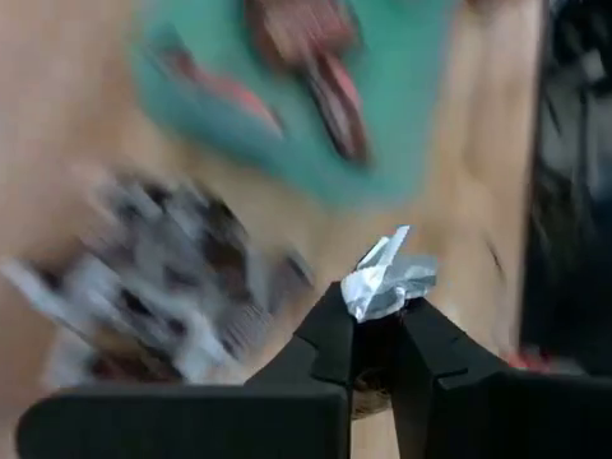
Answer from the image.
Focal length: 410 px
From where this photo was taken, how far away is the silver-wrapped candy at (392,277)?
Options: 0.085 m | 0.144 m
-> 0.085 m
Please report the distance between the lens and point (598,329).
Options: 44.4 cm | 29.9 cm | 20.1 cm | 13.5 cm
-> 44.4 cm
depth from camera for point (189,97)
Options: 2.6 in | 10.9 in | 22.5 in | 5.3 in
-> 10.9 in
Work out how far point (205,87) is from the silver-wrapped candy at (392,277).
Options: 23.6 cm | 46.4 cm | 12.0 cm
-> 23.6 cm
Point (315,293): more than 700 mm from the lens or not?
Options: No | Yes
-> No
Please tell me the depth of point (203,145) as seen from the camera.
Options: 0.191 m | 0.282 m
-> 0.282 m
